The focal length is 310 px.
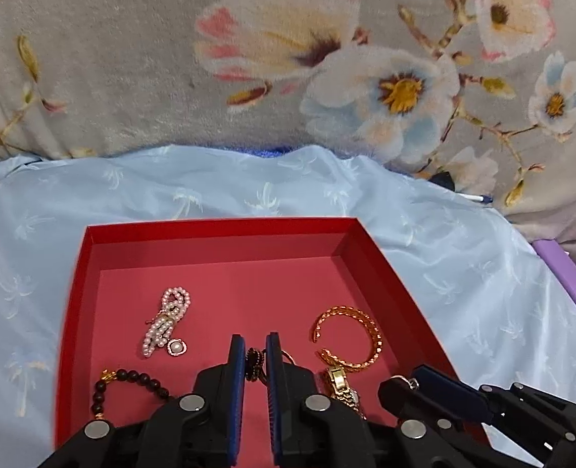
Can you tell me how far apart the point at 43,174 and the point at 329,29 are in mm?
390

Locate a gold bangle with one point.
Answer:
(350, 338)

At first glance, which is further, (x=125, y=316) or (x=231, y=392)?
(x=125, y=316)

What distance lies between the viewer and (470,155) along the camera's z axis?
17.68 inches

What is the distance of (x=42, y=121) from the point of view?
0.30 m

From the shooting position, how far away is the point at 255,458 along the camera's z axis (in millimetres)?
152

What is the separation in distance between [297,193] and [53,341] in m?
0.28

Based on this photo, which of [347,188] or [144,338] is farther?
[347,188]

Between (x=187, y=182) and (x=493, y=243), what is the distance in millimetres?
423

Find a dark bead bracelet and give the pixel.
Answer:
(123, 381)

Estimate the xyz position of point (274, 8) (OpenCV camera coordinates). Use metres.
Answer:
(-0.007, -0.245, 0.273)

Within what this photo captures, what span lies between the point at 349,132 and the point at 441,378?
344 mm

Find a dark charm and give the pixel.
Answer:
(253,364)

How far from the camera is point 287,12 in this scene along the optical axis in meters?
0.28

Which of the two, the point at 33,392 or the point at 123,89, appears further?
the point at 123,89

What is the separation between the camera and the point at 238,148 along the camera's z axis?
0.41 m

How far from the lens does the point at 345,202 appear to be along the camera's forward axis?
359 millimetres

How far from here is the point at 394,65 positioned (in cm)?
33.4

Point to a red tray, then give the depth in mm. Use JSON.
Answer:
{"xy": [80, 298], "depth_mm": 172}

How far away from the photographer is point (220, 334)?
8.52 inches

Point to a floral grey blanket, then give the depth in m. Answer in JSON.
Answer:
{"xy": [305, 60], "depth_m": 0.328}

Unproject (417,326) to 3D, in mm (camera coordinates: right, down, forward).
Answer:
(100, 67, 214)
